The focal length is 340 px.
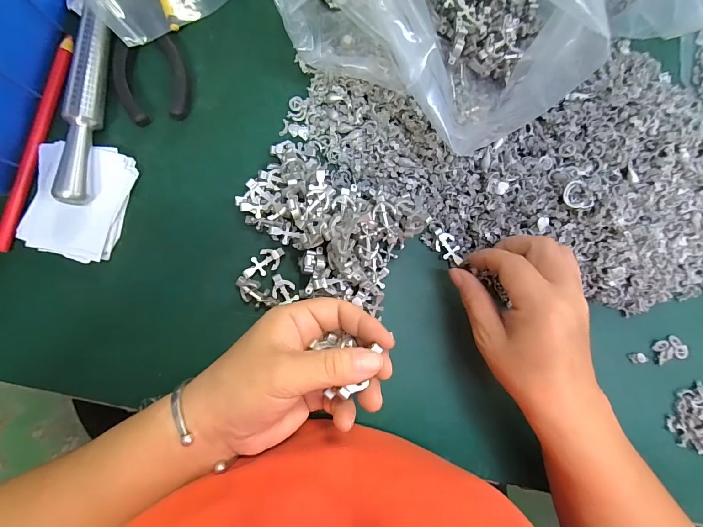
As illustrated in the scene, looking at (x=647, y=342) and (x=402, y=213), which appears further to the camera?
(x=647, y=342)

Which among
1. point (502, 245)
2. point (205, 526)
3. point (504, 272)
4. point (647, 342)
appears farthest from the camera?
point (647, 342)

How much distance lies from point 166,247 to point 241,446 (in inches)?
6.44

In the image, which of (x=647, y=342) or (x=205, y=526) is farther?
(x=647, y=342)

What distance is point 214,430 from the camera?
0.605 feet

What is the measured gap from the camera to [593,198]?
256mm

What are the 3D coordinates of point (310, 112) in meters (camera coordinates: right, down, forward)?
(-0.034, -0.125, 0.283)

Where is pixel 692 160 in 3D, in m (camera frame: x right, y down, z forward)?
(0.278, -0.084, 0.280)

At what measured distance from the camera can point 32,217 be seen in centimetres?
25.2

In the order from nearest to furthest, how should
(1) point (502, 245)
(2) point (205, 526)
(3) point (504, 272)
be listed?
(2) point (205, 526) < (3) point (504, 272) < (1) point (502, 245)

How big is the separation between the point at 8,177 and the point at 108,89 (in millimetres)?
96

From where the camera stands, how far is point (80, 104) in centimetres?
24.4

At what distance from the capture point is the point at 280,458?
0.682ft

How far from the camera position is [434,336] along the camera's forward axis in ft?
0.962

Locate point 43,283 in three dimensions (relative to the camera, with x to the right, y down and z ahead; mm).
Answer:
(-240, 16, 268)

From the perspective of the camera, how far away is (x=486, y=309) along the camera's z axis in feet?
0.798

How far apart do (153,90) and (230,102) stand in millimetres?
59

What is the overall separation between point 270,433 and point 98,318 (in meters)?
0.174

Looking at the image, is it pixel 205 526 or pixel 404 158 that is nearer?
pixel 205 526

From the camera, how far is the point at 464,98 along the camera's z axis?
0.280m

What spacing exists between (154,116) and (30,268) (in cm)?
15.2

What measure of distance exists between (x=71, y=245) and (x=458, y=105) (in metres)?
0.315

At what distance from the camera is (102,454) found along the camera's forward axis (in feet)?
0.605
